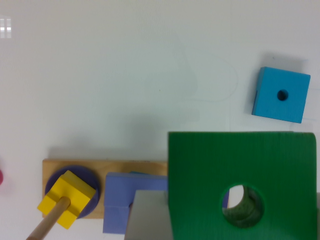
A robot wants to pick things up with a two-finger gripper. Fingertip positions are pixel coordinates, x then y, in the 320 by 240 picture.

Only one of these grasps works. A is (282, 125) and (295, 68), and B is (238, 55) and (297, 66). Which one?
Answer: A

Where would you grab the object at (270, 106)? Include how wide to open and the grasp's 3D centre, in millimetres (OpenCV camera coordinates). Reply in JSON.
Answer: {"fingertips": [[248, 90], [307, 100]], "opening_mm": 90, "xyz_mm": [176, -36, 460]}

